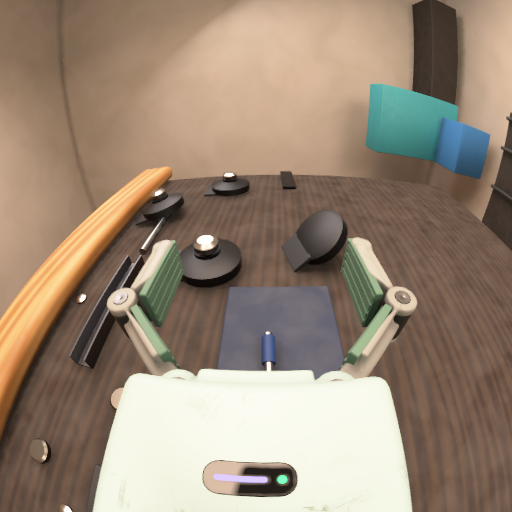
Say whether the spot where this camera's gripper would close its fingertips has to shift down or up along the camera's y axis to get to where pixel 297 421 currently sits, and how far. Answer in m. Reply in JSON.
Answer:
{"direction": "down", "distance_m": 0.037}

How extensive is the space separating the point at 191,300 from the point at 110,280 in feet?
0.576

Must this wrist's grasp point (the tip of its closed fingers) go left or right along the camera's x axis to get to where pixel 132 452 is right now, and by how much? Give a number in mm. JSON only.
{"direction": "left", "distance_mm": 31}

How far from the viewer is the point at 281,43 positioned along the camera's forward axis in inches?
42.59

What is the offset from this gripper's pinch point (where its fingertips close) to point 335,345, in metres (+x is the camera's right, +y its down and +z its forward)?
(0.093, 0.108, 0.128)

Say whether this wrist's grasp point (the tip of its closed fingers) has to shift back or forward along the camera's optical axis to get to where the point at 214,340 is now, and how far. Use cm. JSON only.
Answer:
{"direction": "forward", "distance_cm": 15.1}

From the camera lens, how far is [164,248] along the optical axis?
123 mm

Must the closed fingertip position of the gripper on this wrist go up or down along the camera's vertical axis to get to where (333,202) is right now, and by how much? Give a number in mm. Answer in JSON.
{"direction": "up", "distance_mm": 140}

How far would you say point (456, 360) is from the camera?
222 millimetres

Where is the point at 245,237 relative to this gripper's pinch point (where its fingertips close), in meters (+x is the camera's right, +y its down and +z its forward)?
(-0.024, -0.036, 0.337)

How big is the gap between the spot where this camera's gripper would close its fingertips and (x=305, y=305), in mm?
205

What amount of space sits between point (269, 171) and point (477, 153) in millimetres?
1381

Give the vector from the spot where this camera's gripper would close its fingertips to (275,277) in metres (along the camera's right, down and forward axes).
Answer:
(0.028, 0.034, 0.241)

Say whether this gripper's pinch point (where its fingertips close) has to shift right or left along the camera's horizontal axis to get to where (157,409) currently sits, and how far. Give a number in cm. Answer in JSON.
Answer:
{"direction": "left", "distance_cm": 2.7}

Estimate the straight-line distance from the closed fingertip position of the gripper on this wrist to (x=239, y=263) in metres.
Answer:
0.245

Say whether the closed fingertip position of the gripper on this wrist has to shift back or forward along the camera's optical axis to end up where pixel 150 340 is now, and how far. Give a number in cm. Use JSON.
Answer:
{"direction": "back", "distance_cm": 5.9}

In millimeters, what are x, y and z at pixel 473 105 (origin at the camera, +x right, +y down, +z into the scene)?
(1401, -969, 860)

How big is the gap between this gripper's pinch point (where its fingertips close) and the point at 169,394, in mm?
97

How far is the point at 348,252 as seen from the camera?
4.97 inches

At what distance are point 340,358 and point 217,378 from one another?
0.775 feet
